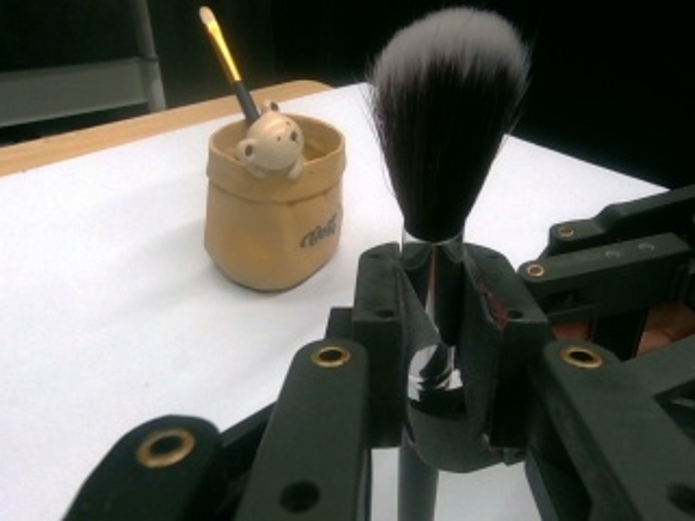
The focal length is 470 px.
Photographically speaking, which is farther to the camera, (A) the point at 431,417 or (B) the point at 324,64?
(B) the point at 324,64

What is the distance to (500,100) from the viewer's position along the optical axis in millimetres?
76

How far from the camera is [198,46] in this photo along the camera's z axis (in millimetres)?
1817

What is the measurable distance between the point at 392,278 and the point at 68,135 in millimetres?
499

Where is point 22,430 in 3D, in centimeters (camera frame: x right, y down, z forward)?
(-13.5, 7.1, 20.6)

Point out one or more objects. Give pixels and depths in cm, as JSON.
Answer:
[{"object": "makeup brush", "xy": [448, 120], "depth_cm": 7.7}, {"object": "thin brush", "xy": [226, 57], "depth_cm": 27.3}]

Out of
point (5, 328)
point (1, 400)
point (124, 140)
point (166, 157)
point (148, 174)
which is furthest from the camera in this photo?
point (124, 140)

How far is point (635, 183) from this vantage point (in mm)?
433

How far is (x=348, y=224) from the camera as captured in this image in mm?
345

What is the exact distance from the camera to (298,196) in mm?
249

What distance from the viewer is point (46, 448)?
200 mm

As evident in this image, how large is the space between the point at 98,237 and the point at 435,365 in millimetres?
287

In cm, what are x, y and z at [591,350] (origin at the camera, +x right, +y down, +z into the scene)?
(3.8, 1.4, 6.9)

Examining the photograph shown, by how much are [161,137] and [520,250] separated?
33.1 cm

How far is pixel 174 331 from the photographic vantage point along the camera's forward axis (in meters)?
0.254

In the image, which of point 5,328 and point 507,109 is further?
point 5,328

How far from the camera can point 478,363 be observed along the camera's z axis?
0.278 feet
